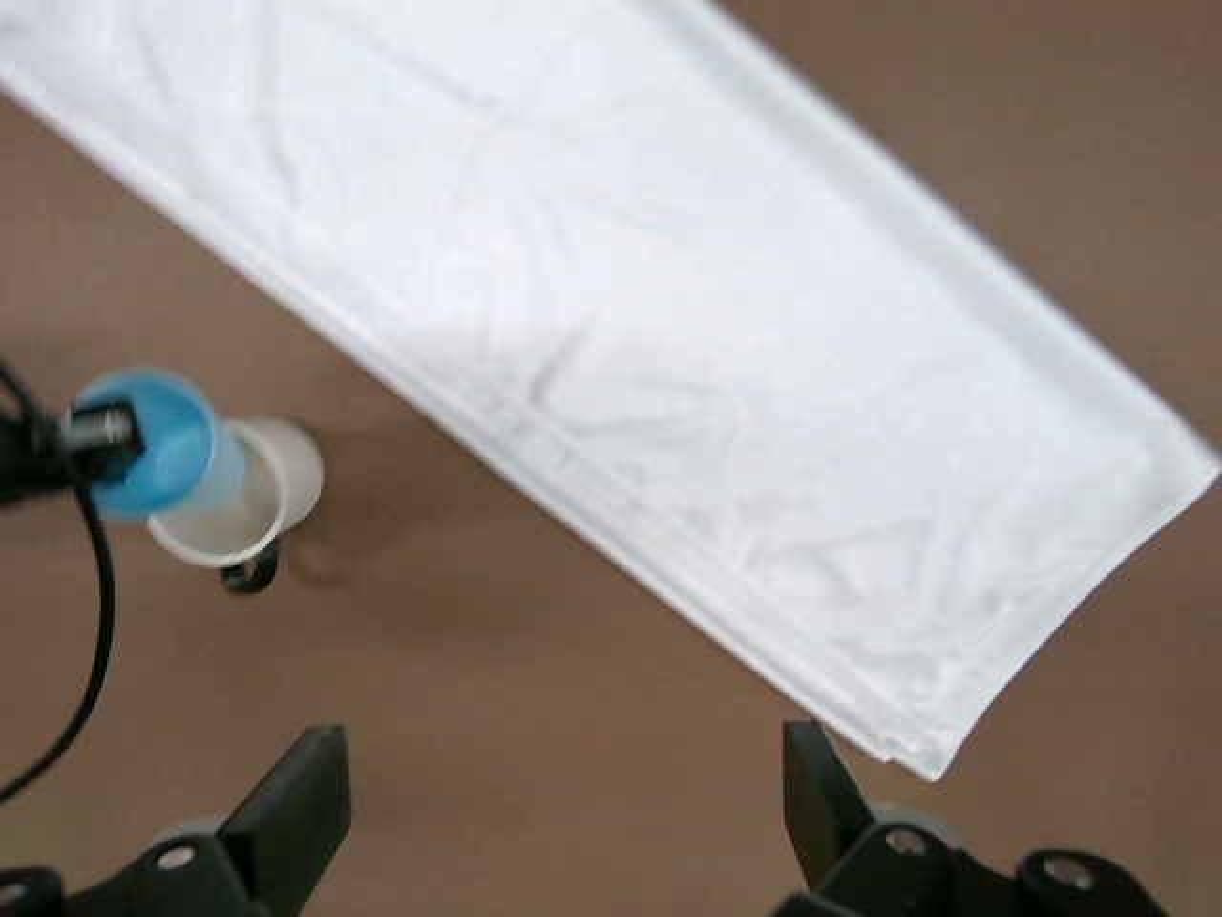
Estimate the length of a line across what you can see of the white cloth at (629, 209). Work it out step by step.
Physical size ~ 34.2 cm
Edges: (456, 434), (756, 45)
Apparent size = sqrt((756 - 456)**2 + (434 - 45)**2) = 491 px
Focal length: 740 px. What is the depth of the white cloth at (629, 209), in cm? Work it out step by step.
Depth = focal length * physical size / apparent size = 740 * 34.2 / 491 = 51.5 cm
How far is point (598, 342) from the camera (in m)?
0.525
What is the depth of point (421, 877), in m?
0.576
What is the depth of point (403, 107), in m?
0.500
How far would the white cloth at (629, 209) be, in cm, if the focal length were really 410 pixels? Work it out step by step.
Depth = focal length * physical size / apparent size = 410 * 34.2 / 491 = 28.6 cm
